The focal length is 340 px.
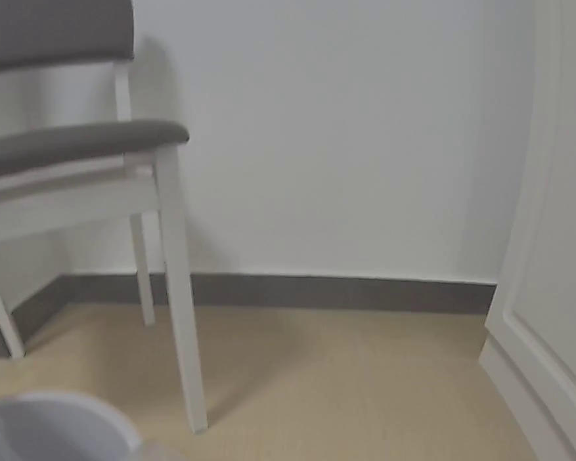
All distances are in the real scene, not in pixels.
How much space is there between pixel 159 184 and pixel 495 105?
0.765 m

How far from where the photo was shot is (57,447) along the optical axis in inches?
8.27

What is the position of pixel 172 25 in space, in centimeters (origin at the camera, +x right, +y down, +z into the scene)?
(-23.0, -45.8, 69.1)

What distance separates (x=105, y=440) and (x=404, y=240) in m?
0.765

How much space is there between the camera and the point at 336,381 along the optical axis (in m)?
0.590

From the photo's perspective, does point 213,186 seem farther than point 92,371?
Yes

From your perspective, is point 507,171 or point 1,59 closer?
point 1,59

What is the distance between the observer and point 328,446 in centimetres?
43.9

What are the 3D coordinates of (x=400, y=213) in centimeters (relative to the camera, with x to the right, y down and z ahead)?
(26.2, -4.6, 80.7)

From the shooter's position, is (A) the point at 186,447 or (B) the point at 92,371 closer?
(A) the point at 186,447

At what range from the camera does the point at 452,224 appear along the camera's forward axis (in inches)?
31.99

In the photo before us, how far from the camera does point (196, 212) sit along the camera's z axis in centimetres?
80.0

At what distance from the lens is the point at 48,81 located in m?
0.697

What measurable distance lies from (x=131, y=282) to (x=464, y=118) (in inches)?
35.35

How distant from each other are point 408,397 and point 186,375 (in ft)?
1.309

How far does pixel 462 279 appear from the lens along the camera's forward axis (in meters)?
0.849

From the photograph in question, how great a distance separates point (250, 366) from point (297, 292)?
0.271 m

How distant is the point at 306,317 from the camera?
0.824m

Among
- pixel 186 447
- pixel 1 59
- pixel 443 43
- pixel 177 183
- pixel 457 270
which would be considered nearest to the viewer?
pixel 177 183

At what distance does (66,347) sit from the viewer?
2.098 feet

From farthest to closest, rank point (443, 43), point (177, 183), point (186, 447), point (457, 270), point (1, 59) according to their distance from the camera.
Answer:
1. point (457, 270)
2. point (443, 43)
3. point (1, 59)
4. point (186, 447)
5. point (177, 183)

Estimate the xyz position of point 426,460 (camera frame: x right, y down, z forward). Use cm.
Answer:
(22.1, 32.4, 41.7)

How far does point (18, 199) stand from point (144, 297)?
1.643ft
